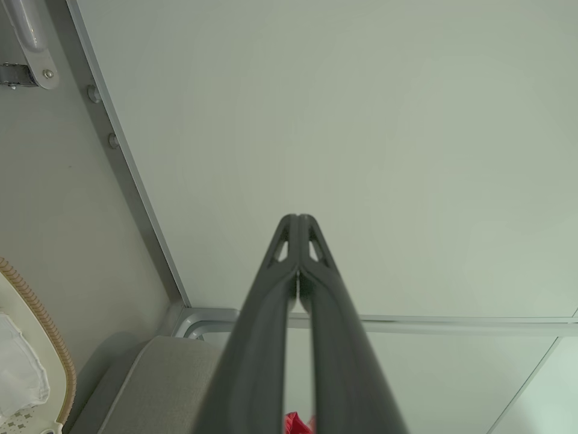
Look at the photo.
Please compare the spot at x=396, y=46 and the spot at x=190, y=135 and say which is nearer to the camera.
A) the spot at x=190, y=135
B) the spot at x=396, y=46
B
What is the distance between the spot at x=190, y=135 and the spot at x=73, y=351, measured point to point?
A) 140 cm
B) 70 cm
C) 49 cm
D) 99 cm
C
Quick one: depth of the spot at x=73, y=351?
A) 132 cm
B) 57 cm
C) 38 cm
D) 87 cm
B
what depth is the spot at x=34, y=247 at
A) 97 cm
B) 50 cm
B
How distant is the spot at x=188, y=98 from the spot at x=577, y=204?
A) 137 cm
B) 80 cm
B
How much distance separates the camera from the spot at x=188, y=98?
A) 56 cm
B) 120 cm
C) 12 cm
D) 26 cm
A
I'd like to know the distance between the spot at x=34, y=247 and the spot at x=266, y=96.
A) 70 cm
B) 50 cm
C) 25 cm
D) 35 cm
B
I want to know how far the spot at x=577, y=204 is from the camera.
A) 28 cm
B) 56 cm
B
